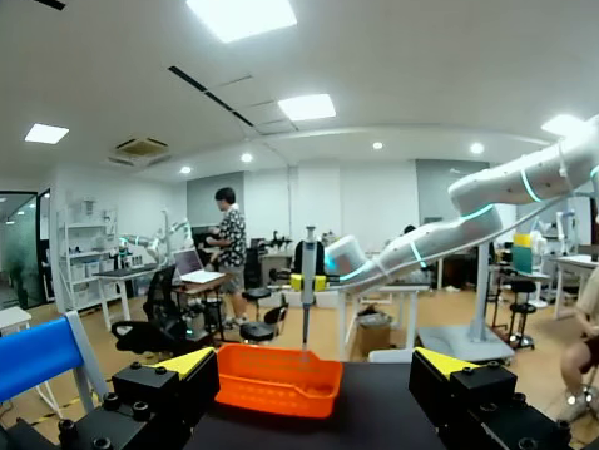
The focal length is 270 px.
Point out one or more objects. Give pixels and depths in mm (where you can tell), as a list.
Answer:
- pipette (310,280): 483 mm
- orange bin (278,382)

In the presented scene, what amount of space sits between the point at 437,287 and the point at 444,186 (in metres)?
2.088

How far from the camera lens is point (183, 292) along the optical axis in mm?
1770

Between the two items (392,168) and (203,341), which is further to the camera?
(392,168)

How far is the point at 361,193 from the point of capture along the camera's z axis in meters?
5.257

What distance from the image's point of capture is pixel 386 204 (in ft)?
16.839

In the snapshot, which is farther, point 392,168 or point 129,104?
point 392,168

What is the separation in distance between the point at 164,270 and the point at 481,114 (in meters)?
3.937

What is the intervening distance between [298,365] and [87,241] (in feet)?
16.010

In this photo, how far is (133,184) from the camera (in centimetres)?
474.7

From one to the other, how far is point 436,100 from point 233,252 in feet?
9.708

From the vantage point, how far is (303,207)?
545.7 centimetres

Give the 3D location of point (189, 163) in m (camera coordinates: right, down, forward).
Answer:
(-2.085, -1.208, 4.698)

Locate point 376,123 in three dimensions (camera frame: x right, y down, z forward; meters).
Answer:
(1.100, -1.511, 3.593)

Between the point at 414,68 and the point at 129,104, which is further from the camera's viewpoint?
the point at 129,104

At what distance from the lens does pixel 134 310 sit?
138.64 inches

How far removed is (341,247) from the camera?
28.64 inches

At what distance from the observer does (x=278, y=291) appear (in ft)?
12.404
